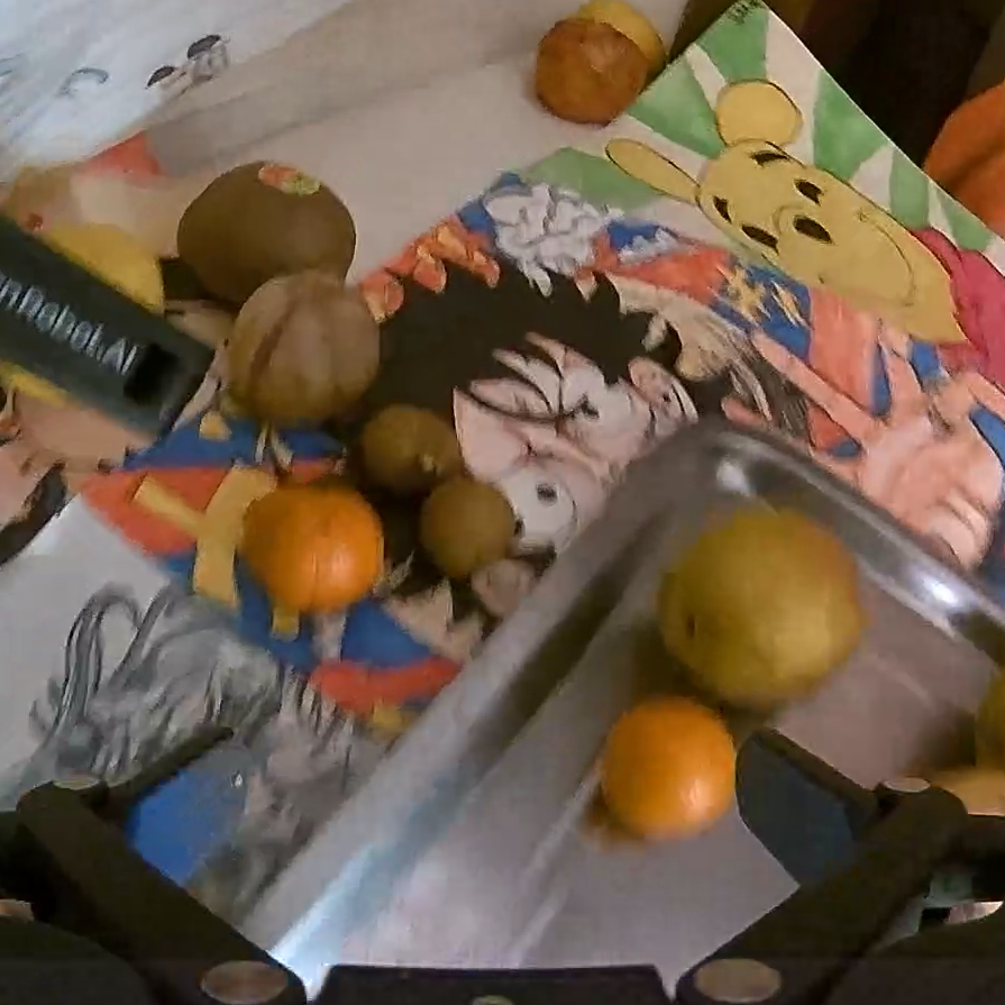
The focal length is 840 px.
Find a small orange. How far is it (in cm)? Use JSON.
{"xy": [669, 765], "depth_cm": 19.1}
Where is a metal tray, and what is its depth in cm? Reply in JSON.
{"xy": [484, 697], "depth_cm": 20.5}
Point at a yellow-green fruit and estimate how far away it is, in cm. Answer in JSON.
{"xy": [759, 608], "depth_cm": 20.1}
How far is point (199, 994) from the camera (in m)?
0.053
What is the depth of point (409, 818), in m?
0.187
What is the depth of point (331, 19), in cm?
32.9
